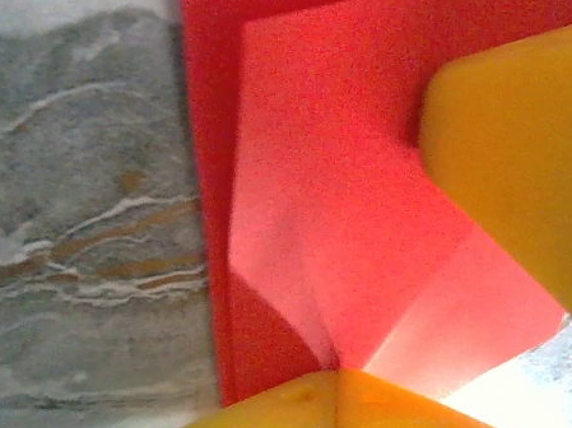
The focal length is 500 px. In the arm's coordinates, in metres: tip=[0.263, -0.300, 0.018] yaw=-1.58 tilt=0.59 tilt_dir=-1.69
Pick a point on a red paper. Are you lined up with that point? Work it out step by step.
Red paper: pixel (349, 266)
Where the gripper would land: (322, 386)
Gap right in the picture ≈ 0.005 m
Gap up in the picture ≈ 0.028 m
Picture right, in the arm's axes = (cos(yaw), sin(yaw)) = (cos(-1.58), sin(-1.58)) = (-0.009, -1.000)
Picture up, in the arm's axes = (-sin(yaw), cos(yaw)) = (1.000, -0.009)
Move = gap right × picture right + gap up × picture up = 0.005 × (-0.009, -1.000) + 0.028 × (1.000, -0.009) = (0.028, -0.005) m
New position = tip + move = (0.263, -0.300) + (0.028, -0.005) = (0.291, -0.305) m
Distance to move = √(0.028² + (-0.005)²) = 0.028 m
Lined up (within 0.02 m)? 0.028 ≥ 0.02, so no
